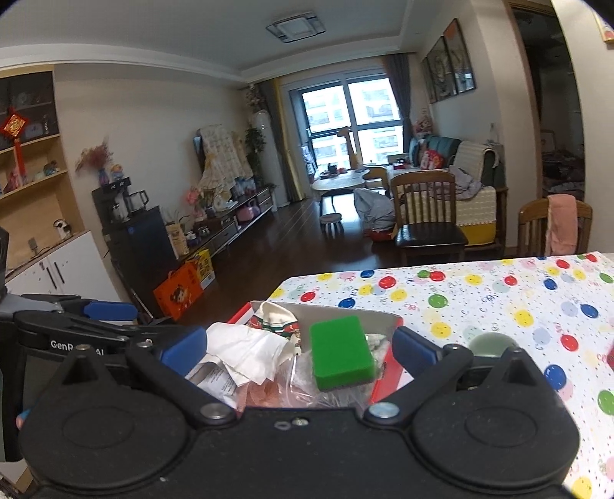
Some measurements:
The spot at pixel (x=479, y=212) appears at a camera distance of 168 centimeters.
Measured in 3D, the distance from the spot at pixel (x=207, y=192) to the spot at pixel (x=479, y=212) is 286 centimeters.
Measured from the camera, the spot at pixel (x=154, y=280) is 207 centimeters away.
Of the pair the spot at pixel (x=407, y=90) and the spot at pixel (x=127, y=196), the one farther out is the spot at pixel (x=407, y=90).
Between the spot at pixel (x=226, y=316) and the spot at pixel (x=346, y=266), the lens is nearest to the spot at pixel (x=226, y=316).
